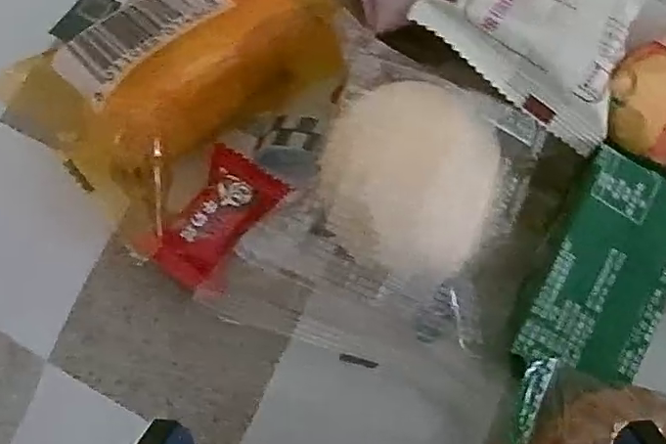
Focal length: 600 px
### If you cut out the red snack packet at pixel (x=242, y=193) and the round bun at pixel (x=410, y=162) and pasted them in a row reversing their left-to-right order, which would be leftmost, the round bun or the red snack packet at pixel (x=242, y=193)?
the round bun

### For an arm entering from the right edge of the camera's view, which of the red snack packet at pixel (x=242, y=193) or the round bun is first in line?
the round bun

